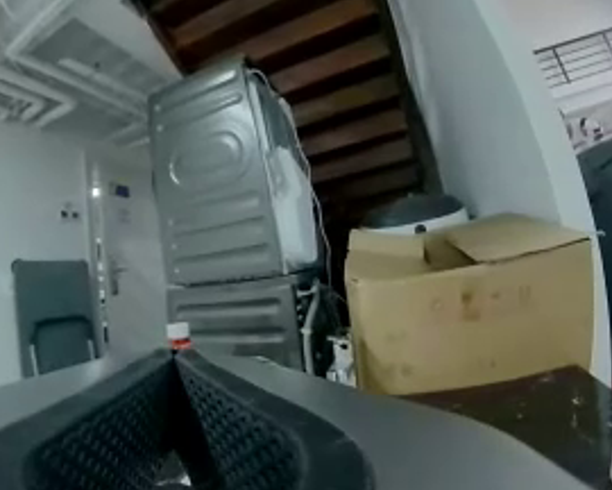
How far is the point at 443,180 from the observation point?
2.606m

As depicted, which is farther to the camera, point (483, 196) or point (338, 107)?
point (338, 107)

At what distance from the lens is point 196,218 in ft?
3.982

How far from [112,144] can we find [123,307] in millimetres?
1520

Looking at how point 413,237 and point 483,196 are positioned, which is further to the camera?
point 483,196

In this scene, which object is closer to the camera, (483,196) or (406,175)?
(483,196)

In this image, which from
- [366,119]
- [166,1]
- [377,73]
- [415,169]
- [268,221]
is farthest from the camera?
[415,169]

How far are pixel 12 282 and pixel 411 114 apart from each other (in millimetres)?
2831

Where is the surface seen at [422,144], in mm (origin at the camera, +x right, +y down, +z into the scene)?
(880, -703, 2529)

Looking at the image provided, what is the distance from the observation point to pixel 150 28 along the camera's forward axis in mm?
1541

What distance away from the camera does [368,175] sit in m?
2.819

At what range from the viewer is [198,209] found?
3.970ft

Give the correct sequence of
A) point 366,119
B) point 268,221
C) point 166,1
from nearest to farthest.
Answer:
point 268,221
point 166,1
point 366,119

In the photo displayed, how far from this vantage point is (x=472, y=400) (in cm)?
71.0

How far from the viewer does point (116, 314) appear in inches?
99.07

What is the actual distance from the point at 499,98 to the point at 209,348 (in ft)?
4.258

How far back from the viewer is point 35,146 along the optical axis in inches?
77.61

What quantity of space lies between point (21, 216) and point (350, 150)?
2.509 metres

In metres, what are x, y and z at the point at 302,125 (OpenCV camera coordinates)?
(0.003, -0.788, 2.251)

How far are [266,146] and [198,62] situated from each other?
1185 mm

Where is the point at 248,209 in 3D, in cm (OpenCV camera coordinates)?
(-19.4, -11.8, 117.3)

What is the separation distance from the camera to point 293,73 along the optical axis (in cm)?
199.8

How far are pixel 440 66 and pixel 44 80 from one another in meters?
2.440
